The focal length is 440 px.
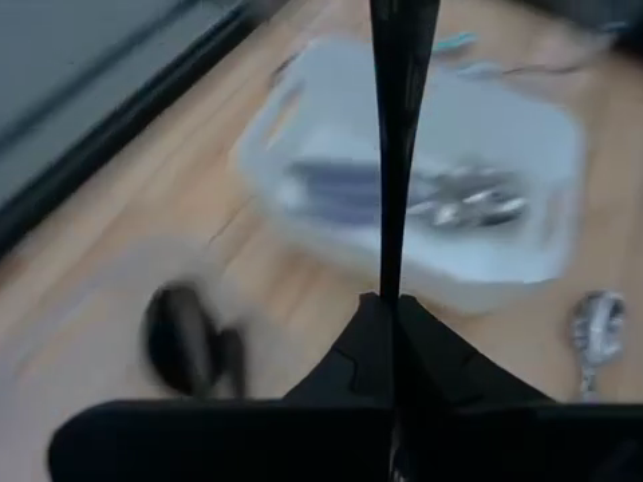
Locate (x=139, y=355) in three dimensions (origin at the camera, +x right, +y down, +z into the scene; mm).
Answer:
(-113, 72, 278)

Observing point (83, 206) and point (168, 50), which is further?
point (168, 50)

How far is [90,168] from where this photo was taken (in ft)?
1.139

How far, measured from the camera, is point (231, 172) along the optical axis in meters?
0.349

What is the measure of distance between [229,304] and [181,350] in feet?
0.179

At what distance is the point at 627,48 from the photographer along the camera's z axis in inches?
16.81

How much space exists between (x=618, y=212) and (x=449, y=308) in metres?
0.176

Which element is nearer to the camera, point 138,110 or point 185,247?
point 185,247

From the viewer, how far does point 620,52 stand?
16.79 inches

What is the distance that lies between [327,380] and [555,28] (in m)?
0.517

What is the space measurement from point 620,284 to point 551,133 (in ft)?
0.416

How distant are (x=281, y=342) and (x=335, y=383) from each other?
22.7cm

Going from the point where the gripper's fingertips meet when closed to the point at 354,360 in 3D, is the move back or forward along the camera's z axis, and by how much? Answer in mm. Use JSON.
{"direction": "back", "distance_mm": 38}

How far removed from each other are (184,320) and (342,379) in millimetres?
205

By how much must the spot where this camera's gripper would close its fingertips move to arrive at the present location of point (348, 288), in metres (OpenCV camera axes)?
(0.001, 0.013, 0.193)

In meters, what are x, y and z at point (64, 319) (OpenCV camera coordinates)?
(-0.164, 0.050, 0.289)

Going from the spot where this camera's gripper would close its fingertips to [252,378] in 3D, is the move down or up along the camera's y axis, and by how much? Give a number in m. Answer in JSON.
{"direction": "down", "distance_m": 0.065}

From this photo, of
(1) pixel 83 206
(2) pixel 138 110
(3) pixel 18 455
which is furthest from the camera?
(2) pixel 138 110

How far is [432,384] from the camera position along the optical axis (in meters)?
0.065

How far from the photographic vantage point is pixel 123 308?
293 millimetres

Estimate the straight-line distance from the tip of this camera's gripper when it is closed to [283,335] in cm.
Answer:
18.7

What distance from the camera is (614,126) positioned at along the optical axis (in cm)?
37.9

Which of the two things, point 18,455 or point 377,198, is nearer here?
point 18,455

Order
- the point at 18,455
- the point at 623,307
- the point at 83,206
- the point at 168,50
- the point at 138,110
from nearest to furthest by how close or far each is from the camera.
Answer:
the point at 18,455 < the point at 623,307 < the point at 83,206 < the point at 138,110 < the point at 168,50

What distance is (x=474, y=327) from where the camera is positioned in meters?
0.288

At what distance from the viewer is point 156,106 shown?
376 mm

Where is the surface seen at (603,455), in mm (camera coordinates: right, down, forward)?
(23, 18, 34)
